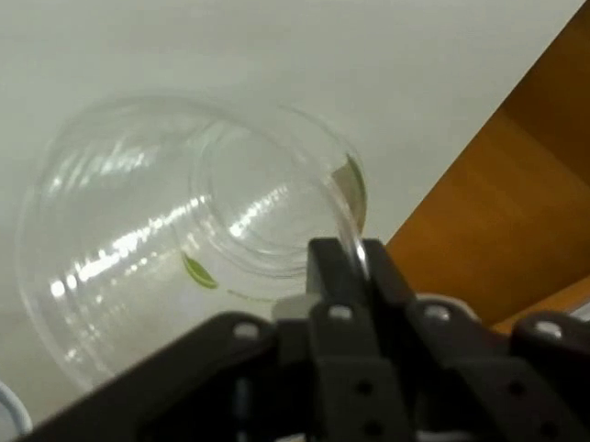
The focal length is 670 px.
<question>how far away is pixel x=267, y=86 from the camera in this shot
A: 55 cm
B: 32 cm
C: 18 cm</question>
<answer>B</answer>
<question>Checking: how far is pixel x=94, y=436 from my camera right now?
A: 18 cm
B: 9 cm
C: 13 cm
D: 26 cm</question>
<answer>B</answer>
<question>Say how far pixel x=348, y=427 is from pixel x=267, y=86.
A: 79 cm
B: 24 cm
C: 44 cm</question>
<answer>B</answer>
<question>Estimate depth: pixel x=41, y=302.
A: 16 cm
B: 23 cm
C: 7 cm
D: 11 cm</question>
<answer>B</answer>
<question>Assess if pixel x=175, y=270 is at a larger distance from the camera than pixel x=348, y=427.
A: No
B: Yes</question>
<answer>B</answer>
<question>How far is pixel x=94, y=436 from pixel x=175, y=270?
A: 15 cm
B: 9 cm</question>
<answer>A</answer>
